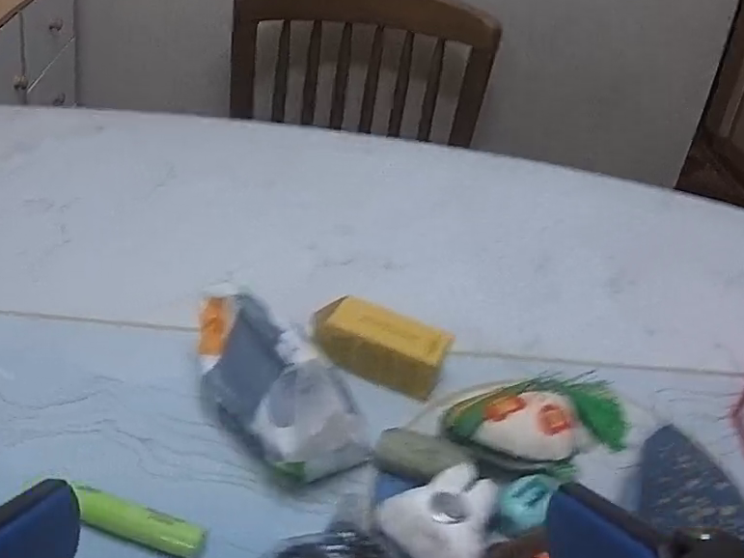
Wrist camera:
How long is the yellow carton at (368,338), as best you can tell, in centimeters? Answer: Approx. 7.8cm.
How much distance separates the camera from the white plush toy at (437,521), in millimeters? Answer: Approx. 321mm.
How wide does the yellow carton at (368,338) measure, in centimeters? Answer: Approx. 4.2cm.
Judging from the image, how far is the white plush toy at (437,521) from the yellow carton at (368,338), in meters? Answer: Approx. 0.125m.
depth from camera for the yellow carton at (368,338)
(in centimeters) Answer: Approx. 41.1cm.
